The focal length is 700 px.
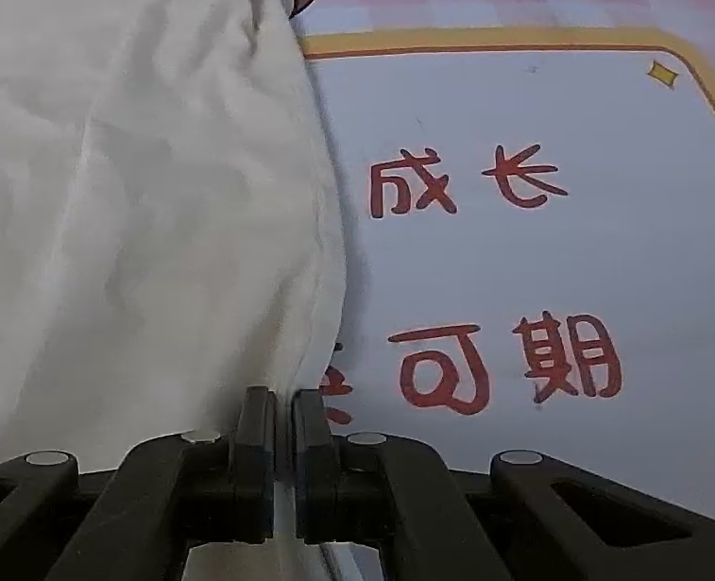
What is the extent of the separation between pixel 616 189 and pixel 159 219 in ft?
0.467

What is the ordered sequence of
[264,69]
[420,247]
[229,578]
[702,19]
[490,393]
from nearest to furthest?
[229,578] < [490,393] < [420,247] < [264,69] < [702,19]

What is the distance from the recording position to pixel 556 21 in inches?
10.35

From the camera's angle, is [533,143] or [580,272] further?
[533,143]

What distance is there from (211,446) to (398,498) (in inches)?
1.27

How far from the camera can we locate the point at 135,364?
0.171m

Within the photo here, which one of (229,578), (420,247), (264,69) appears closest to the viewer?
(229,578)

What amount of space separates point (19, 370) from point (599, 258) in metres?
0.165

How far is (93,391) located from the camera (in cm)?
16.6

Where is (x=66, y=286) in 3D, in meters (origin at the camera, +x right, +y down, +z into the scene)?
(-0.079, 0.000, 0.182)

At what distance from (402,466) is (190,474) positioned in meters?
0.029

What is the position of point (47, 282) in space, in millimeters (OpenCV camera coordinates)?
(-86, -1, 183)

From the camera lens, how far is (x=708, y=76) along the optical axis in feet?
0.824

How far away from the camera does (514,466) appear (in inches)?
3.50

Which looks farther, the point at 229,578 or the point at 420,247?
the point at 420,247

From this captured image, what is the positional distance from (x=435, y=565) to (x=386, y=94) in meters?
0.191

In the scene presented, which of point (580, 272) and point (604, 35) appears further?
point (604, 35)

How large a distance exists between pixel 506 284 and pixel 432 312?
0.024m

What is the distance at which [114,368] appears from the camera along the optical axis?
170 millimetres

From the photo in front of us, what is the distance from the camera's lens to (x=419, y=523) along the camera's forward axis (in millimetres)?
75

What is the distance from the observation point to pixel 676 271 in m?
0.200

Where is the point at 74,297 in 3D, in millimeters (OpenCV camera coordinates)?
(-76, 2, 181)

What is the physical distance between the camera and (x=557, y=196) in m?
0.212
